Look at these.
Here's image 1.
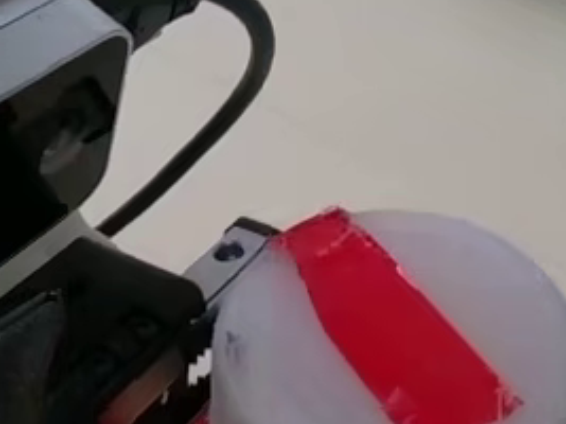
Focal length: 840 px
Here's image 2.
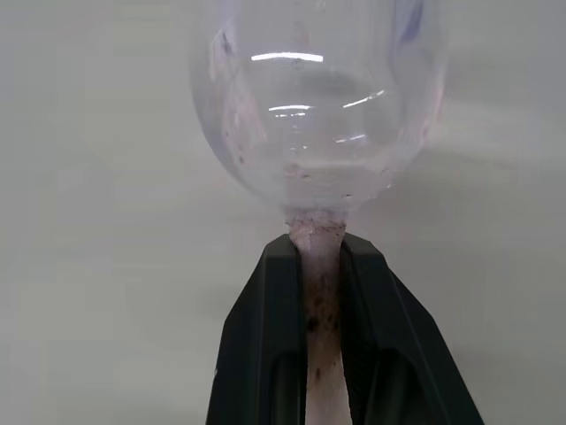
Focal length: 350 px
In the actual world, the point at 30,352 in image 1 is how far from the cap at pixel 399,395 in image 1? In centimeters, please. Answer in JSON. {"answer_cm": 4}
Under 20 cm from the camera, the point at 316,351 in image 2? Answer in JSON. {"answer": true}
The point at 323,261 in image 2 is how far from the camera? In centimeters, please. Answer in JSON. {"answer_cm": 8}
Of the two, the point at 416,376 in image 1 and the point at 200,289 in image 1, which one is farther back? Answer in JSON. {"answer": "point at 200,289 in image 1"}
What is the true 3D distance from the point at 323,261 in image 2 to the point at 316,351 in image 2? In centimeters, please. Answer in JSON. {"answer_cm": 2}
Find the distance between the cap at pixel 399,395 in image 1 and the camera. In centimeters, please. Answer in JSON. {"answer_cm": 9}
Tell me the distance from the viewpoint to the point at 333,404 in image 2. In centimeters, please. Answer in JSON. {"answer_cm": 8}
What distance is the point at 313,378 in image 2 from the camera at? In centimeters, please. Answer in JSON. {"answer_cm": 8}
